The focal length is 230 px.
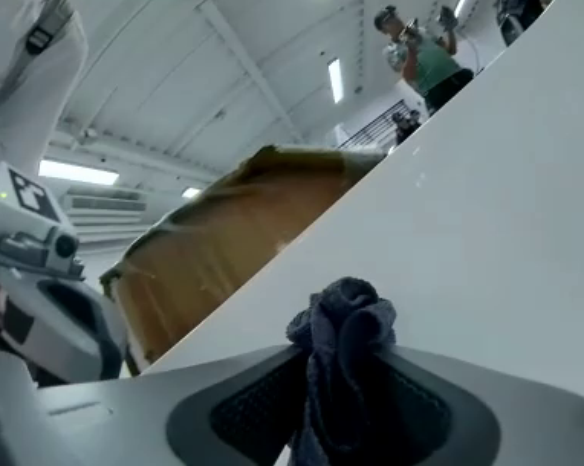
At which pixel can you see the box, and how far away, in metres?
[234, 226], 0.273 metres

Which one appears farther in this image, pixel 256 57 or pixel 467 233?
pixel 256 57

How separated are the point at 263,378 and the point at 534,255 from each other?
0.23m

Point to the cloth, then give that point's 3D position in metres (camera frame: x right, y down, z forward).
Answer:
(343, 373), at (0.020, 0.060, 0.087)

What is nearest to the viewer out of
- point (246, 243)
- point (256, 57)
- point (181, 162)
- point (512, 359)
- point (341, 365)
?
point (341, 365)

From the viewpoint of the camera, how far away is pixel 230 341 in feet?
0.64

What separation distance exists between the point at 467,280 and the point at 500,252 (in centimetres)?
4.1

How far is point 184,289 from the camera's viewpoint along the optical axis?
10.73 inches

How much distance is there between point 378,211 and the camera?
17.8 cm

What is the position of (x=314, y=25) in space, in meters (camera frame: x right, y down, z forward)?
(0.169, -2.758, 2.446)

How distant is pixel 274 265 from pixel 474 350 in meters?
0.19

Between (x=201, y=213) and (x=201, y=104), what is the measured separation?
3.18 meters

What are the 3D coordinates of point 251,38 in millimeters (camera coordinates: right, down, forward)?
(-567, -2249, 2262)

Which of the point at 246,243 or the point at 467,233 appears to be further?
the point at 246,243

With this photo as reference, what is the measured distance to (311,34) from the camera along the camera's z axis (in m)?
2.58

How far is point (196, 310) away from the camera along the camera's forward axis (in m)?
0.27

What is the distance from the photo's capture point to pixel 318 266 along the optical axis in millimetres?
186

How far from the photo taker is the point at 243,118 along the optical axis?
11.508 ft

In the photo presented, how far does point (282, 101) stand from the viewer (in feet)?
12.02
